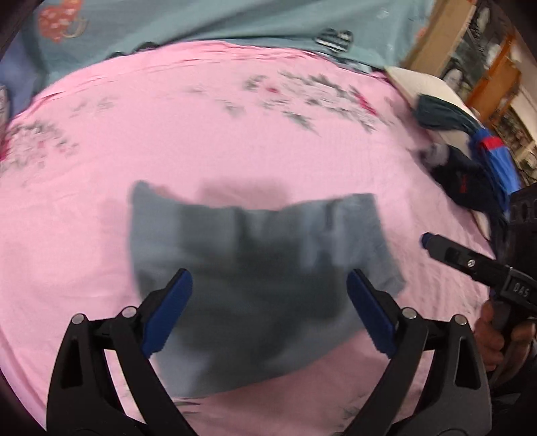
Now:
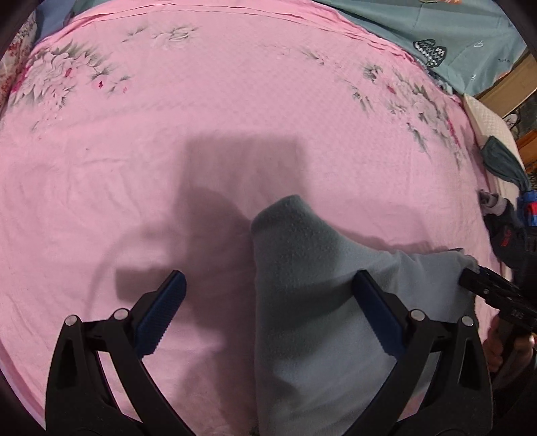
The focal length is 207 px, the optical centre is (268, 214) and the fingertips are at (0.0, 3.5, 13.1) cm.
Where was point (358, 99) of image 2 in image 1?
[229, 110]
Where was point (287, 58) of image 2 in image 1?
[173, 101]
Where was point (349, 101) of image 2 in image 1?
[220, 114]
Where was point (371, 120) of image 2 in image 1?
[241, 122]
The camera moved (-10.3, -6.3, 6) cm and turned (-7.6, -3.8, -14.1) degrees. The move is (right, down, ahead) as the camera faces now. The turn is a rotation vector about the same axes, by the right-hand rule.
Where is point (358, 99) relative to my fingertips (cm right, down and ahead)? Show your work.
Match in image 1: (229, 110)
Lens distortion: too large to triangulate
Estimated depth ≈ 20.1 cm
Right of the camera ≈ 10.8 cm
Down from the camera ≈ -13.6 cm
From the fingertips = (right, down, depth) − fingertips = (10.8, -13.6, 20.1) − (0.0, 3.5, 13.1) = (10.8, -17.1, 7.0) cm
Would the fingertips close on that exact spot? no
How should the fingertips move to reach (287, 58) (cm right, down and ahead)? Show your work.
Match in image 1: (173, 101)
Lens distortion: too large to triangulate
Estimated depth ≈ 18.7 cm
Right of the camera ≈ 2.2 cm
Down from the camera ≈ -17.8 cm
From the fingertips = (right, down, depth) − fingertips = (2.2, -17.8, 18.7) − (0.0, 3.5, 13.1) = (2.2, -21.3, 5.6) cm
Would the fingertips close on that exact spot? no
